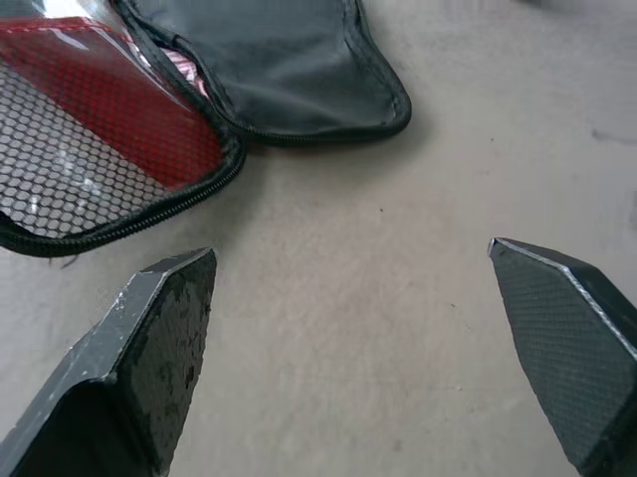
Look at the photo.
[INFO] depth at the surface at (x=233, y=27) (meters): 0.26
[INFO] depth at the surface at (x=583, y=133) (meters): 0.24
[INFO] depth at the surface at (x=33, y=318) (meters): 0.14
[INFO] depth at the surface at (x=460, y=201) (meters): 0.20
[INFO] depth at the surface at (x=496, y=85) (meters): 0.26
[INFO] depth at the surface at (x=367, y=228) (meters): 0.18
